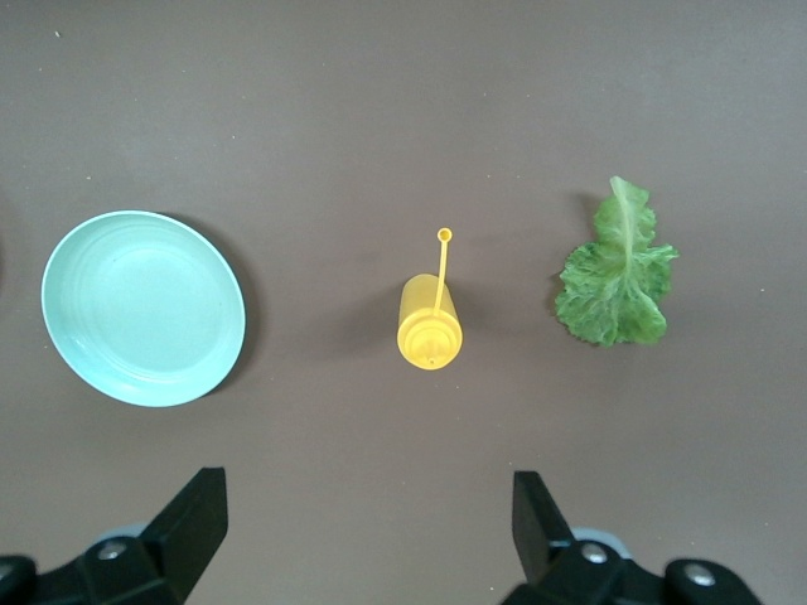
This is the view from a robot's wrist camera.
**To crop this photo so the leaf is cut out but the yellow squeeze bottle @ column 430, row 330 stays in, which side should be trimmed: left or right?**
right

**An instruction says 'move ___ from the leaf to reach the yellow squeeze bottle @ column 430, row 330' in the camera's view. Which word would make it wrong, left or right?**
right

